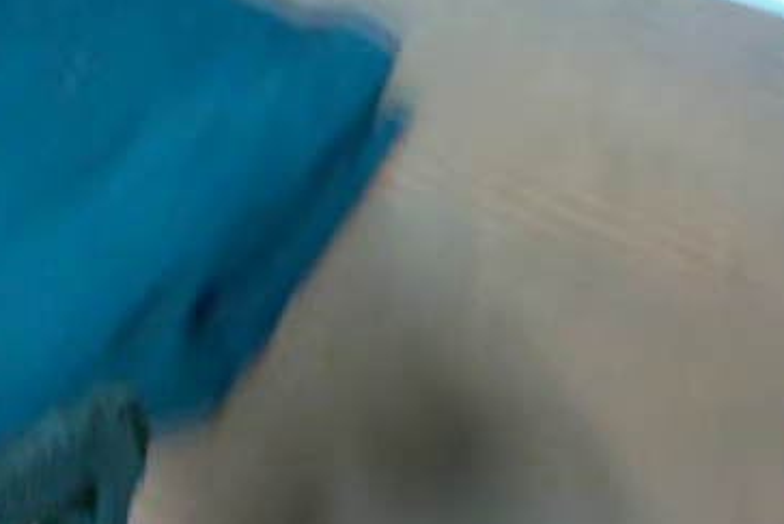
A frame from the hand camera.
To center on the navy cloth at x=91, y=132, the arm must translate left.
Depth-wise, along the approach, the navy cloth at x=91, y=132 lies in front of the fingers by 8.6in.
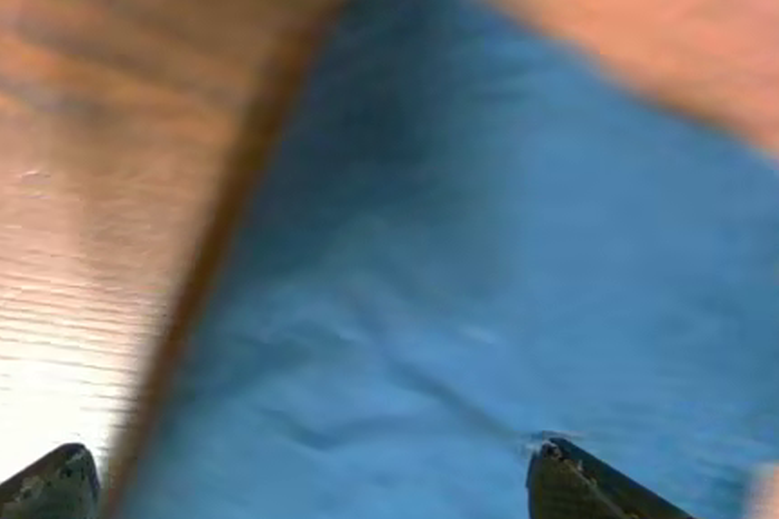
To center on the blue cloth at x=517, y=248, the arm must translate right.
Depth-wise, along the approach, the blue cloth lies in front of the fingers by 5.8in.
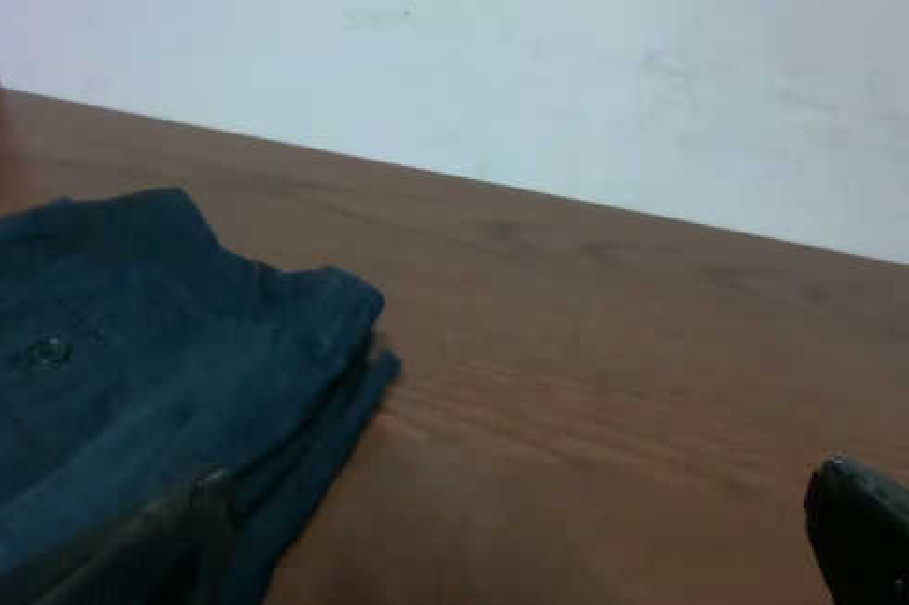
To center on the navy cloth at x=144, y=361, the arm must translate left.
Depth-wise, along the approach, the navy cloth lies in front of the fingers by 7.1in.
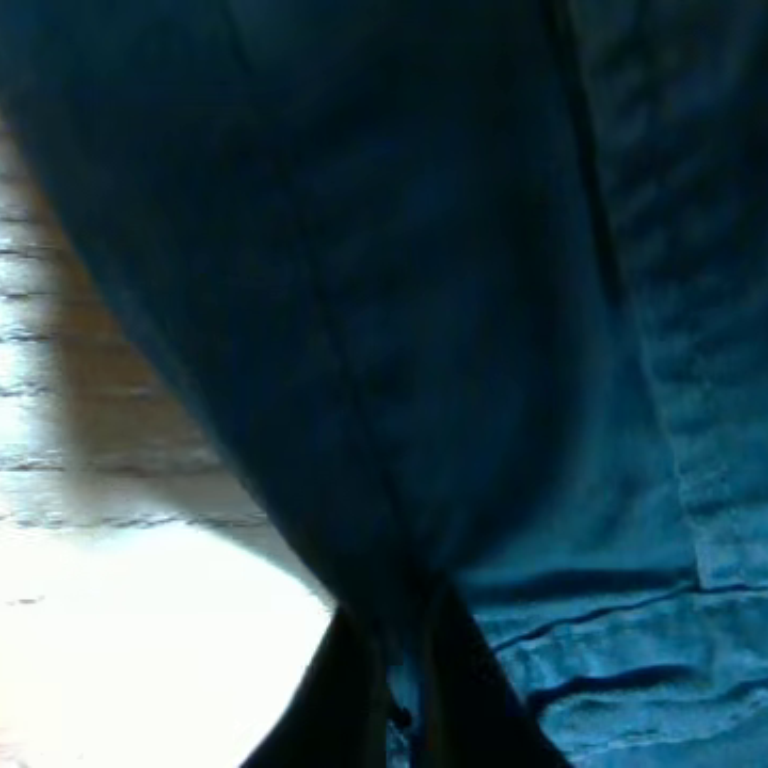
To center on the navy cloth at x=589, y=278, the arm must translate right.
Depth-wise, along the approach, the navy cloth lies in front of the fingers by 0.6in.
